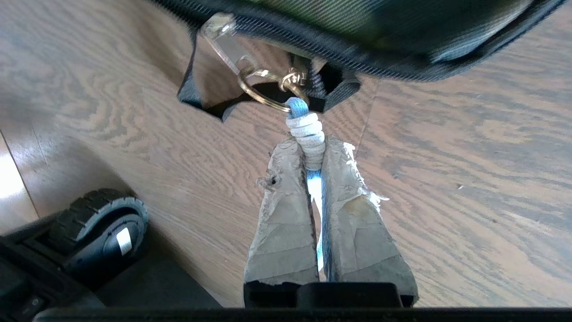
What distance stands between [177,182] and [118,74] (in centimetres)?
18.0

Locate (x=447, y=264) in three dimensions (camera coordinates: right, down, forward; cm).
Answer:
(18.8, 12.1, 33.6)

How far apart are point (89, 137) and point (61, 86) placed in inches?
3.65

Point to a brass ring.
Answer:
[263, 91]

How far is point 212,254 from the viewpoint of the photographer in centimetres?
51.9

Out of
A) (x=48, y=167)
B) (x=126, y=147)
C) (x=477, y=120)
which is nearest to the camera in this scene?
(x=477, y=120)

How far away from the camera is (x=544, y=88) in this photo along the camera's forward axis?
226 millimetres

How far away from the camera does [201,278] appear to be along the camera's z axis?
1.861 feet

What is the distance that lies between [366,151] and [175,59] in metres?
0.26

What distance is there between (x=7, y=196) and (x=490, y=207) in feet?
3.64

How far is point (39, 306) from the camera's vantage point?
32.8 centimetres

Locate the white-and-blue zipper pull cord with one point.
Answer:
(306, 127)

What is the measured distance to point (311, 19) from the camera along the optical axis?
0.11m

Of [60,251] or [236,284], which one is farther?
[236,284]

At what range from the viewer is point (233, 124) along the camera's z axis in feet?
1.21

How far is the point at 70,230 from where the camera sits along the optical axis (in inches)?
16.46

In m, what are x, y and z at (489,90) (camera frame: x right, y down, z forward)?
(0.170, -0.060, 0.241)

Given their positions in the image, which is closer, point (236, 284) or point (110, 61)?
point (110, 61)

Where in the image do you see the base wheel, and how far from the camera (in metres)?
(102, 227), 0.445 metres

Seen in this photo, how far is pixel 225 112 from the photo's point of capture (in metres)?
0.36
